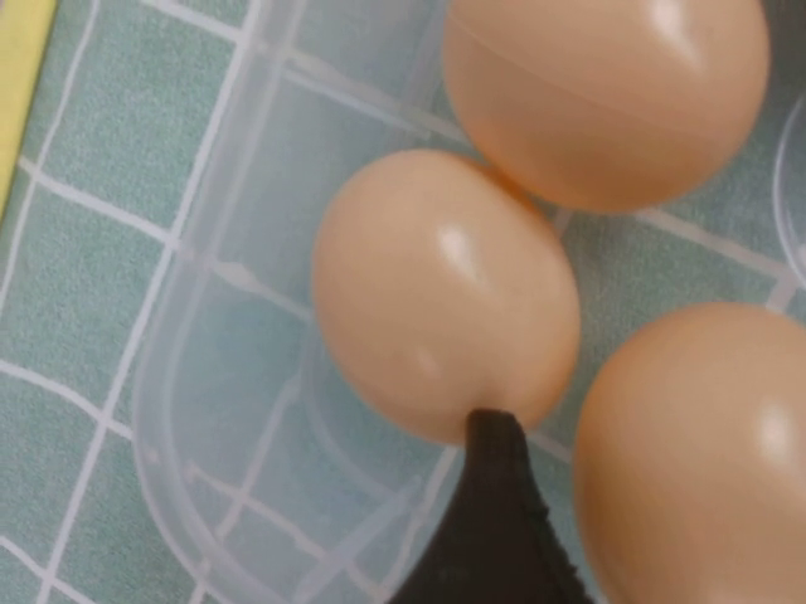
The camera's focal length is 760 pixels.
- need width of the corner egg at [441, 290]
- approx. 4.4 cm
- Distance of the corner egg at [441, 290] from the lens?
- approx. 12.0 cm
